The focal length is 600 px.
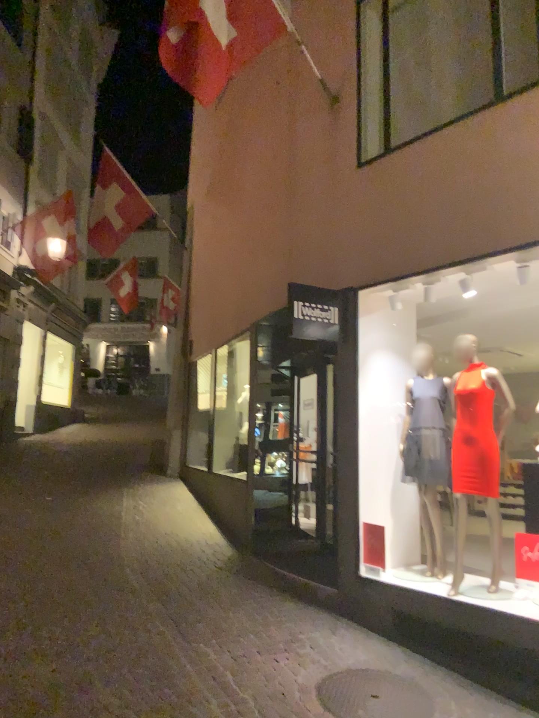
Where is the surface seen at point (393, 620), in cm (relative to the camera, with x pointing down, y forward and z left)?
(200, 443, -93)

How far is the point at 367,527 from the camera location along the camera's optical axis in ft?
15.9

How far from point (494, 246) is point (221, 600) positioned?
3457mm

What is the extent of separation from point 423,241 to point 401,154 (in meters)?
0.81

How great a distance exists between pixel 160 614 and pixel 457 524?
2.32 m

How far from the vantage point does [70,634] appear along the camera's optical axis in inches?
157

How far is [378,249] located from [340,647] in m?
3.07

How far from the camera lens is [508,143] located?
4105mm

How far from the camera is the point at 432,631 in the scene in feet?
13.7

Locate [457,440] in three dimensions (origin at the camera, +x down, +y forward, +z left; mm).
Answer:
(662, 4426, -1404)

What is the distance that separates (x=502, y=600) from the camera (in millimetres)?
3938

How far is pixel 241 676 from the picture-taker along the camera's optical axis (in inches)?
145

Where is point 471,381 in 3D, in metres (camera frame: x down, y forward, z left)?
(0.23, 4.47, -1.52)

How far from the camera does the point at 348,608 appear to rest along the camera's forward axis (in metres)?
4.80

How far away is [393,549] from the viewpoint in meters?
4.90

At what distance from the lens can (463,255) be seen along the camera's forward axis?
436 centimetres
